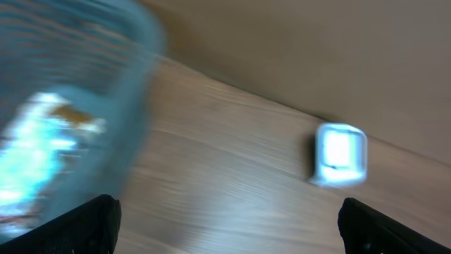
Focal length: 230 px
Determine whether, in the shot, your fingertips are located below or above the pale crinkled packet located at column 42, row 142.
below
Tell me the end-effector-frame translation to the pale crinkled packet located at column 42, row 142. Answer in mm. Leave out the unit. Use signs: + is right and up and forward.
-324, -126, 275
